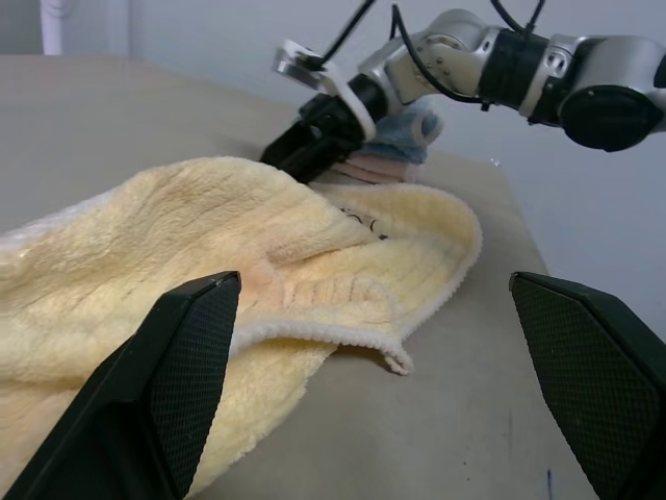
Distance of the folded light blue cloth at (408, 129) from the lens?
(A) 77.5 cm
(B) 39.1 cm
(B) 39.1 cm

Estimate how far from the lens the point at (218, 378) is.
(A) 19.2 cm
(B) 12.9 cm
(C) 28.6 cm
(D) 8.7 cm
(D) 8.7 cm

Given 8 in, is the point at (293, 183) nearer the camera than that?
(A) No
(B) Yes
(A) No

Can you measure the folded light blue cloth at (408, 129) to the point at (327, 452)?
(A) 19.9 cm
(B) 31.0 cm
(B) 31.0 cm

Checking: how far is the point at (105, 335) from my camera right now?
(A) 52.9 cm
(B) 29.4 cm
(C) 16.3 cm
(C) 16.3 cm

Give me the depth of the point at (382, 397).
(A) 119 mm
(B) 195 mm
(B) 195 mm

